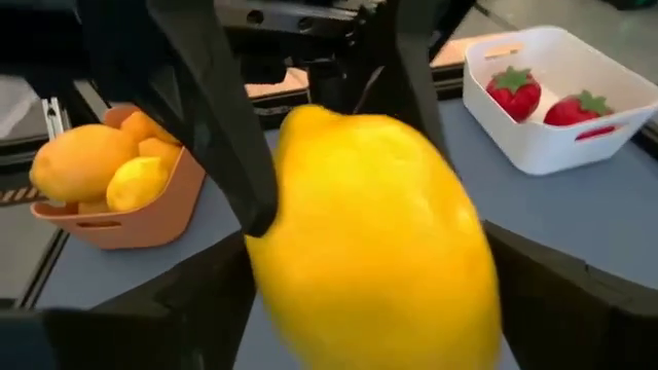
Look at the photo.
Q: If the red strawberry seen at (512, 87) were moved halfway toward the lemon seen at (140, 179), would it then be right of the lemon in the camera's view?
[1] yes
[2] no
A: [1]
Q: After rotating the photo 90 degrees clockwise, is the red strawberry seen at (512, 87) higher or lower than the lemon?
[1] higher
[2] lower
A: [2]
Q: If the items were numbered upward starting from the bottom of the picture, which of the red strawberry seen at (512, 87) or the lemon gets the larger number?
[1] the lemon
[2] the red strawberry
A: [2]
